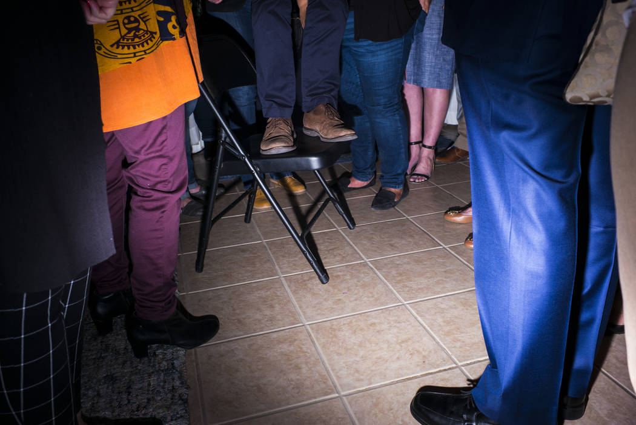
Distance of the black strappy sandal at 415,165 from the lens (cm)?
Somewhere near 290 cm.

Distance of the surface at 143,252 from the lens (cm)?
Somewhere near 150 cm.

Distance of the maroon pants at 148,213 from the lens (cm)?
Somewhere near 147 cm.

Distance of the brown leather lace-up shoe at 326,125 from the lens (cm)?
Somewhere near 197 cm.

